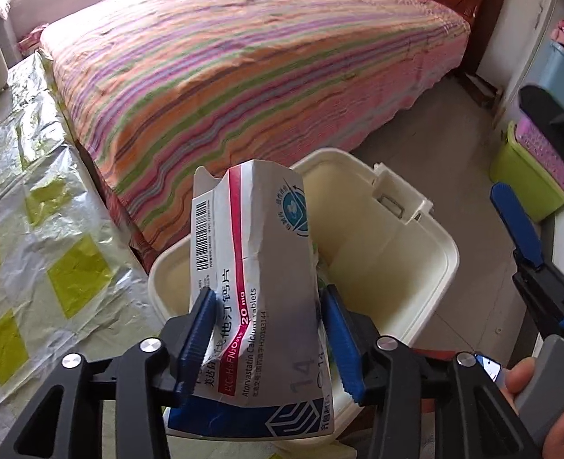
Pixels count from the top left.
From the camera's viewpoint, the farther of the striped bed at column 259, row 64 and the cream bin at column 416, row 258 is the striped bed.
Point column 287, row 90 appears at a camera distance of 42.5 centimeters.
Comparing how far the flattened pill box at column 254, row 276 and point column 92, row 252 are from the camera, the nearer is the flattened pill box at column 254, row 276.
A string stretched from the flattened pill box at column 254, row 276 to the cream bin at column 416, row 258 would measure 20.0 centimeters.
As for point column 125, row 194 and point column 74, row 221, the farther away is point column 125, row 194.
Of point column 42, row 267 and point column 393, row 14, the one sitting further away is point column 393, row 14.
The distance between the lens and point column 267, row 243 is 11.1 centimeters.
